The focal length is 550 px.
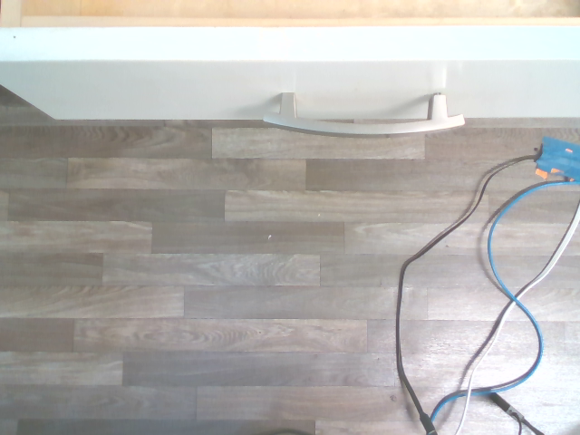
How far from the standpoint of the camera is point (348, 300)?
1110mm

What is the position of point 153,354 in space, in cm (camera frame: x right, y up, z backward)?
(-27.3, -27.0, -110.6)

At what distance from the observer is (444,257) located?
1114 millimetres

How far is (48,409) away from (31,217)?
386 millimetres

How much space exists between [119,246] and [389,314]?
56.5cm

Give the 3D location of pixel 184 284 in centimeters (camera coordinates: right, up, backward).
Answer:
(-21.4, -13.0, -111.6)

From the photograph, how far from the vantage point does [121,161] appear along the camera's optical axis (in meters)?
1.14

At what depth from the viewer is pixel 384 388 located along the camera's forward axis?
3.595ft

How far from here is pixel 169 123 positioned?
1.14 meters

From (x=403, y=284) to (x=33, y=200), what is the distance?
774 millimetres

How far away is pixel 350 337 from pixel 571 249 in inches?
18.80

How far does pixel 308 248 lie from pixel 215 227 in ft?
0.65

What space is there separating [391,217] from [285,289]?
0.861 feet

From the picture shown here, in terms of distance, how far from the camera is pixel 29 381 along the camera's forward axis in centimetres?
110.4

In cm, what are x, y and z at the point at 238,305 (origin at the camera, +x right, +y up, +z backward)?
(-10.3, -17.3, -111.1)

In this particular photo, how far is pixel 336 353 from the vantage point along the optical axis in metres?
1.10

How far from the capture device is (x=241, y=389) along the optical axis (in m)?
1.10

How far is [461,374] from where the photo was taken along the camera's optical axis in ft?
3.60
